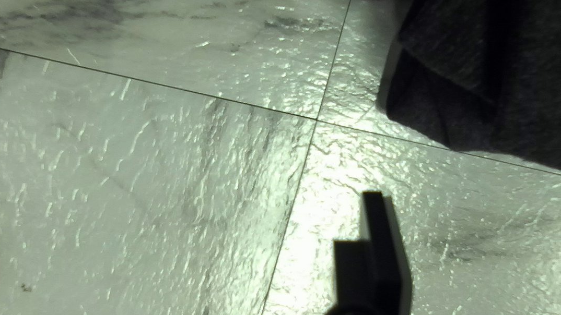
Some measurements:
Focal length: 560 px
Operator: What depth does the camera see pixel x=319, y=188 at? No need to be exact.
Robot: In this image, the depth of pixel x=319, y=188 is roughly 11 in.
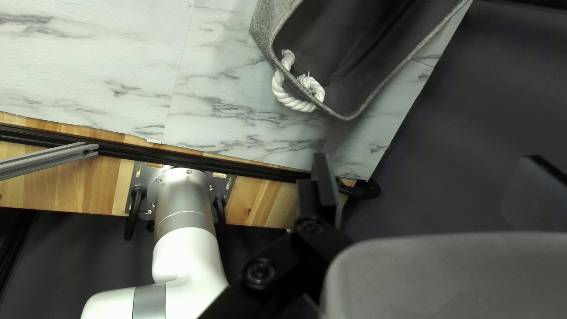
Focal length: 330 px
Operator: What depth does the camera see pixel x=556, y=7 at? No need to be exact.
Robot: In this image, the depth of pixel x=556, y=7 is roughly 19 in.
